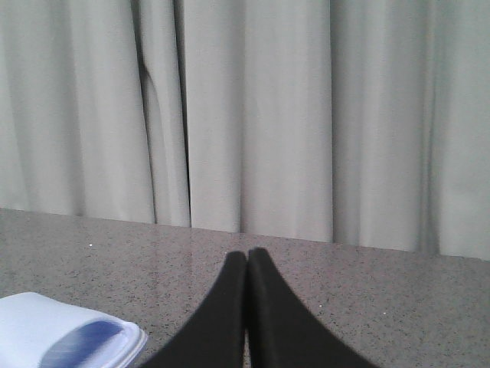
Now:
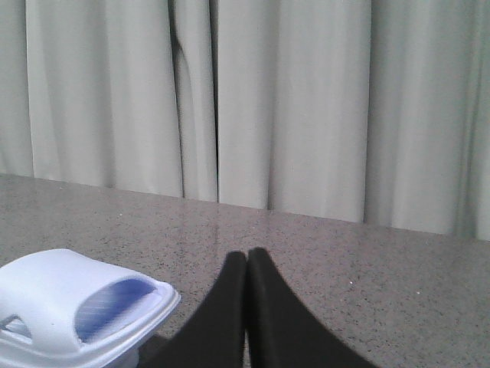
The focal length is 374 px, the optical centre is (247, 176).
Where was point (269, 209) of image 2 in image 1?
[242, 232]
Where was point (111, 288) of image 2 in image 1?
[78, 331]
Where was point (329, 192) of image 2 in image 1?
[299, 214]
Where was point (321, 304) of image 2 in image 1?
hidden
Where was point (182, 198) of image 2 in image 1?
[154, 224]
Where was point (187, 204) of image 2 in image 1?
[159, 230]
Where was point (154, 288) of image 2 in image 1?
[121, 329]
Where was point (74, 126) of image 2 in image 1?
[42, 155]
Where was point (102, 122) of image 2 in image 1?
[71, 149]
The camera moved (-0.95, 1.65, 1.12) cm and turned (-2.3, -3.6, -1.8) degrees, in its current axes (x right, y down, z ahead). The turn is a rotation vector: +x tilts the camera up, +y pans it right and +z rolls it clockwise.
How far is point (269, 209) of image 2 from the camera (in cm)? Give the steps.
Same point in image 1: (242, 232)
Lens distortion: small
Without the rotation = (242, 232) rotated by (2.3, 3.6, 1.8) degrees = (264, 217)
Disparity in y = 217 - 209 = 8 px, too small to triangulate
Depth by eye: about 70.4 cm
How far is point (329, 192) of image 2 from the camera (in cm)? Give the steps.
Same point in image 1: (299, 214)
Lens distortion: small
Without the rotation = (299, 214) rotated by (2.3, 3.6, 1.8) degrees = (322, 201)
Disparity in y = 201 - 192 = 9 px, too small to triangulate
Depth by eye: about 63.8 cm
